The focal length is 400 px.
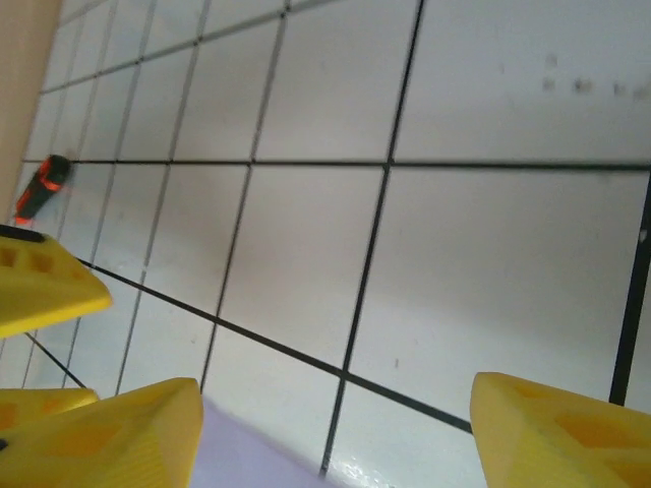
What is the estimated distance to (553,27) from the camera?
0.15 m

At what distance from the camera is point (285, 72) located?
0.25 metres

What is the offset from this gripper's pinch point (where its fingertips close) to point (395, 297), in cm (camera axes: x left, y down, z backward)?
(-2.9, -1.3, -8.3)

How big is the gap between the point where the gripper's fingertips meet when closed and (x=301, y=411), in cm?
11.5

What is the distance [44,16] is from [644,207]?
31.79 inches

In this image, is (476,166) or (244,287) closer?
(476,166)

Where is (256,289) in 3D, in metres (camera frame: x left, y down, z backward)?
(0.039, 0.023, -0.231)

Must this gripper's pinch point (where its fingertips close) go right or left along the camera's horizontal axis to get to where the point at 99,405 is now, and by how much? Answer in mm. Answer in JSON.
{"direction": "left", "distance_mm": 45}

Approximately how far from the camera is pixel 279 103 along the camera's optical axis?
245 millimetres

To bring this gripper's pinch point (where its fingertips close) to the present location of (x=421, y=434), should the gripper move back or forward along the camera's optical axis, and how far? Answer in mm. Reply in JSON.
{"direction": "forward", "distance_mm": 66}

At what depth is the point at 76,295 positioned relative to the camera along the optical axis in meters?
0.17

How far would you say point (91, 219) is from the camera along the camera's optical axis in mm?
392

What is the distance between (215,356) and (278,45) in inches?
7.85

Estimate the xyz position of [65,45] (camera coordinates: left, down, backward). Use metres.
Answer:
(0.353, -0.277, -0.541)

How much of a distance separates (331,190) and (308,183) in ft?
0.06

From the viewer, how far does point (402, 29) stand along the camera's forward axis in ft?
0.65

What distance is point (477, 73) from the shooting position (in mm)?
169

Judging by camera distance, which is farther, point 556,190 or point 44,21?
point 44,21

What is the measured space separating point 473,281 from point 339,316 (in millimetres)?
66

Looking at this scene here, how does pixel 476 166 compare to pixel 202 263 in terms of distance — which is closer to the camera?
pixel 476 166

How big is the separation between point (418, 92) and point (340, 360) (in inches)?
5.12

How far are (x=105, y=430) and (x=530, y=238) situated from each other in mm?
141

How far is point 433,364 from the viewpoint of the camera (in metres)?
0.16

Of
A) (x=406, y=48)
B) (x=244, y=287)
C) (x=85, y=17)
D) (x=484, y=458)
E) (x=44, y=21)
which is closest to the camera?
(x=484, y=458)

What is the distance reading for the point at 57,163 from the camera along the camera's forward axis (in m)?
0.44

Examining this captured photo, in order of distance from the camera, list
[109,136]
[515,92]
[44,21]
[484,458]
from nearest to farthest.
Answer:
[484,458], [515,92], [109,136], [44,21]

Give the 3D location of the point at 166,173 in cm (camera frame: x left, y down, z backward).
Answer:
(12.5, -5.9, -31.6)
